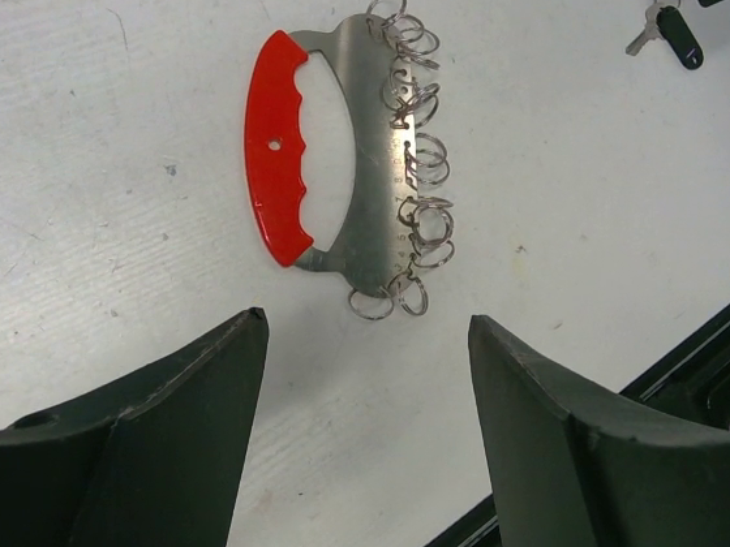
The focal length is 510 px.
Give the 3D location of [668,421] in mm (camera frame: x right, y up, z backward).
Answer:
(44, -22, -73)

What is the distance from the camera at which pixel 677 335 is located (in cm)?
32.3

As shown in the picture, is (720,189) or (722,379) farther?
(720,189)

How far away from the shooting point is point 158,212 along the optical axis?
9.18 inches

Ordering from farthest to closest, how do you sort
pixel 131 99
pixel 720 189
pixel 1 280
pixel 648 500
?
pixel 720 189 > pixel 131 99 > pixel 1 280 > pixel 648 500

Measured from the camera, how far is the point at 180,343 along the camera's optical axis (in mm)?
232

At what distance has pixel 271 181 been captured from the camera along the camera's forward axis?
0.812ft

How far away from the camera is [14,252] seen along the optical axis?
0.705 feet

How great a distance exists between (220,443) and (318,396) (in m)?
0.137

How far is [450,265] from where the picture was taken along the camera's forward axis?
10.87 inches

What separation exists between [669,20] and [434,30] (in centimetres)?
18.1

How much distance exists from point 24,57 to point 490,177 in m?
0.232

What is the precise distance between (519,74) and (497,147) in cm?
5.0

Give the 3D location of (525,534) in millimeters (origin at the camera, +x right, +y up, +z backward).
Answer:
(29, -47, -91)

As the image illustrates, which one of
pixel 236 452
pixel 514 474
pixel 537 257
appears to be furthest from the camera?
pixel 537 257

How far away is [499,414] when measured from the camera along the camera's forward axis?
4.28 inches

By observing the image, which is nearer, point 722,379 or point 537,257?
point 537,257

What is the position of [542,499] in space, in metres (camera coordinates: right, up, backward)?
(0.028, -0.036, -0.080)

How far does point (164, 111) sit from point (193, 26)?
0.148ft

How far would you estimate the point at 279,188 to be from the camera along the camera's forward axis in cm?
24.8

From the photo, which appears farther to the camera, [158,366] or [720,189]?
[720,189]

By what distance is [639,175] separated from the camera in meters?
0.323

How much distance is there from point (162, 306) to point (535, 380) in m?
0.184
